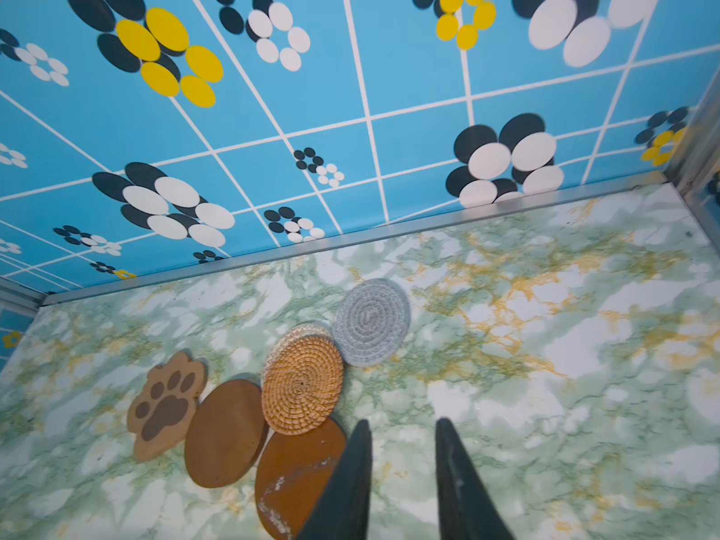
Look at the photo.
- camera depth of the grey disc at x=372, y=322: 15.5 in
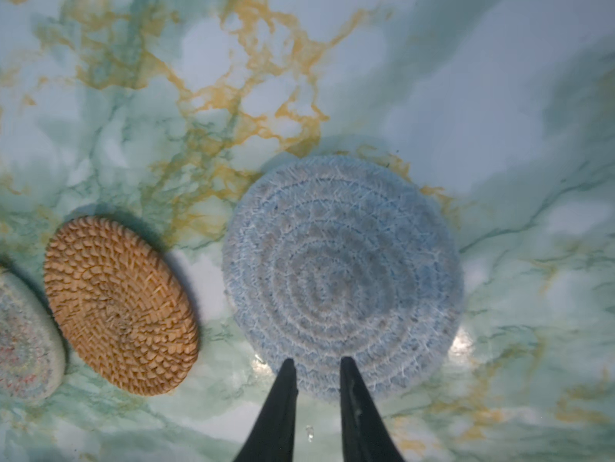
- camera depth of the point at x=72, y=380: 7.7 in
